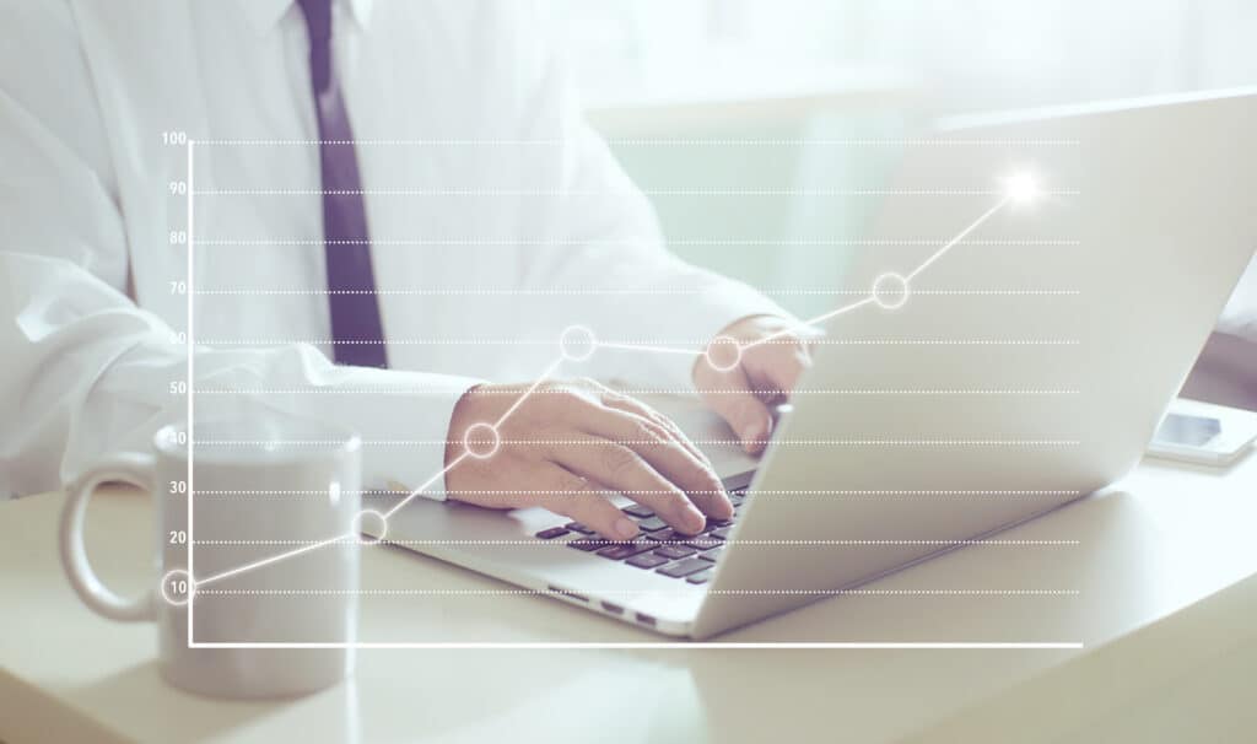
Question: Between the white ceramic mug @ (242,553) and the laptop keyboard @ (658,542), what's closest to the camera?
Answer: It's the white ceramic mug.

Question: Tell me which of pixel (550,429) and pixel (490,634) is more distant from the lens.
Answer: Pixel (550,429) is further away.

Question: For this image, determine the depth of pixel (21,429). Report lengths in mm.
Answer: The depth is 1053 millimeters.

